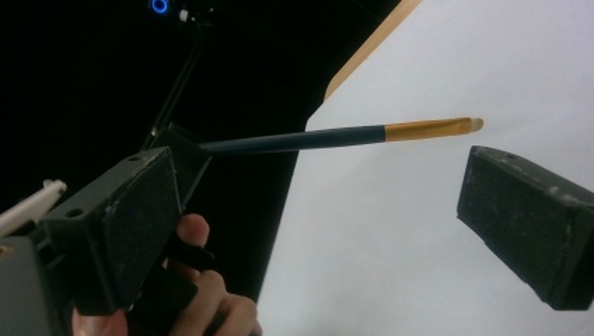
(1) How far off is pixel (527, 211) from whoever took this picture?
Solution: 0.072 metres
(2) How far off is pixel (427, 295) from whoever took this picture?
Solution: 0.188 metres
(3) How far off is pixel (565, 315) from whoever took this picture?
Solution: 0.124 metres
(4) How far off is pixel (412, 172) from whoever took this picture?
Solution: 0.248 metres
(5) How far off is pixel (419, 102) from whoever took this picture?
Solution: 0.275 metres
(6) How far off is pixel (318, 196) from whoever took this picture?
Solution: 0.413 metres
